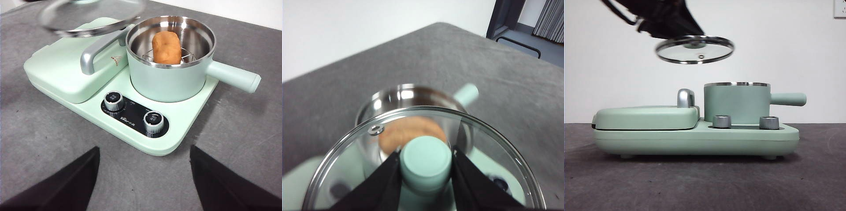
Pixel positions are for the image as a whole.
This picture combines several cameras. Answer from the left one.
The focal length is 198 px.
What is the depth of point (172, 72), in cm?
30.9
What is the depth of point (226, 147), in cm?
36.4
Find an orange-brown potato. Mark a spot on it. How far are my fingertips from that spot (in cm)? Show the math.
Where the fingertips would meet: at (146, 152), depth: about 12.3 cm
Orange-brown potato: at (166, 47), depth: about 34.2 cm
Forward = object depth - fingertip depth = 34.2 - 12.3 = 21.9 cm
Right of the fingertips: about 3.6 cm
Down from the fingertips: about -12.9 cm
Straight-line distance = sqrt(forward^2 + right^2 + down^2) = sqrt(21.9^2 + 3.6^2 + (-12.9)^2) = 25.7 cm
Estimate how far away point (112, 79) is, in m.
0.410
